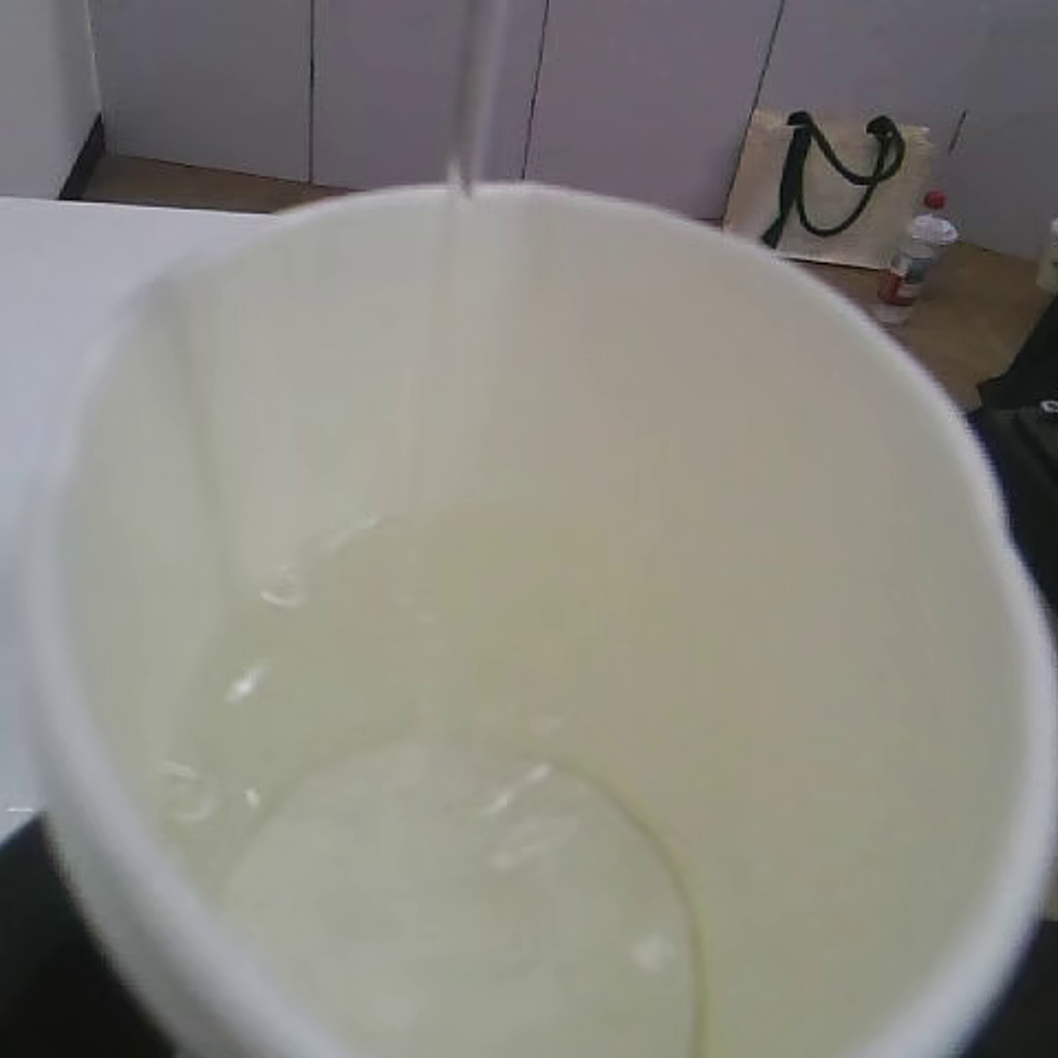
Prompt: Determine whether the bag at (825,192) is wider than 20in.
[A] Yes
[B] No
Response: [B]

